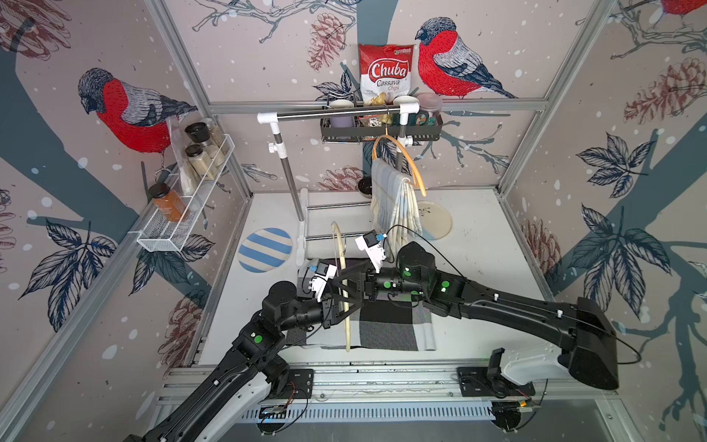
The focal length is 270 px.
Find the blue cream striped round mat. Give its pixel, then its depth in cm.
(263, 250), 103.6 cm
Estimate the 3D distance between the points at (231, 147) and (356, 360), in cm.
81.7
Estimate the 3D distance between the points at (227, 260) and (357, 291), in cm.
71.0
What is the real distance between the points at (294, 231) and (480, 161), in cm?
87.0
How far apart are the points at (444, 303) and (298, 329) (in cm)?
50.1
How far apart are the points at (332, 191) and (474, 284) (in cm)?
84.6
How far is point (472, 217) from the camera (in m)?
1.144
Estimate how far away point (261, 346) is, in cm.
53.6
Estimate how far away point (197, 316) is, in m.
0.900
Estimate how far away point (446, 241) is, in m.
1.059
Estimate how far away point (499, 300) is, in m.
0.495
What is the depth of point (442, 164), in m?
1.222
